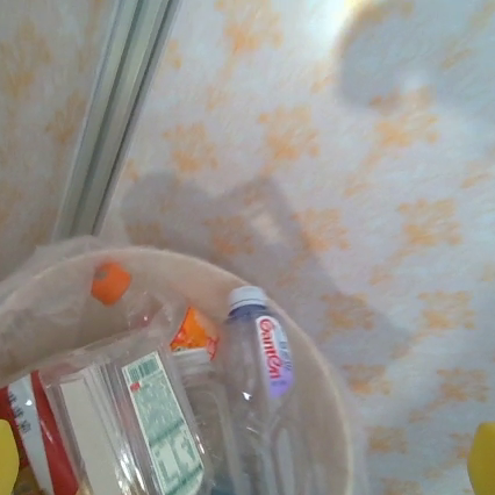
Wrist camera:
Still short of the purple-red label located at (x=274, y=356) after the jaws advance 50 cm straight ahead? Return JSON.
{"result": false}

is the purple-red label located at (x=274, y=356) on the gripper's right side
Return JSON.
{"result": true}

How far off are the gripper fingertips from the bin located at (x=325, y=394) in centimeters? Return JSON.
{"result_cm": 27.6}

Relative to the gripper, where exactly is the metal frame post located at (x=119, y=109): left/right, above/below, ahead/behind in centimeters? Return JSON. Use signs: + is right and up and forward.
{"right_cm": -11.0, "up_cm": 2.7, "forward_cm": 35.3}

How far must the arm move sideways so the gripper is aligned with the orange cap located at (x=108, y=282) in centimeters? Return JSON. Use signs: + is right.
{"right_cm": -10.4}

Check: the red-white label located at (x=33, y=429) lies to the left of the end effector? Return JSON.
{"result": true}

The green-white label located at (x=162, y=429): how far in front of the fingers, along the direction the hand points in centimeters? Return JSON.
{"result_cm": 11.6}

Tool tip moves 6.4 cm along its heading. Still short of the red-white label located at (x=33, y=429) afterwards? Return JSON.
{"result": true}

